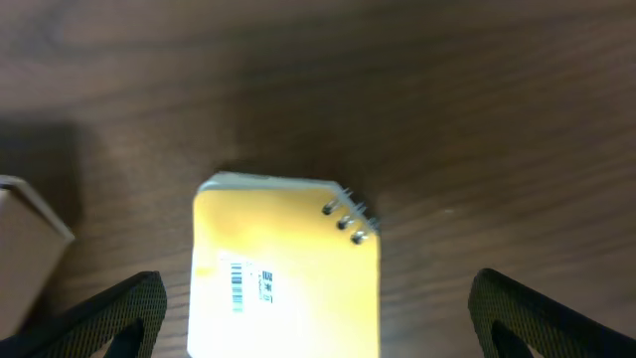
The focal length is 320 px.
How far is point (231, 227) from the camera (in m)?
0.133
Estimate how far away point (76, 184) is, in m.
0.154
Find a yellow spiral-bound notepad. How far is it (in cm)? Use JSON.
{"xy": [285, 279], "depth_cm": 13.2}
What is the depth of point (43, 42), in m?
0.153
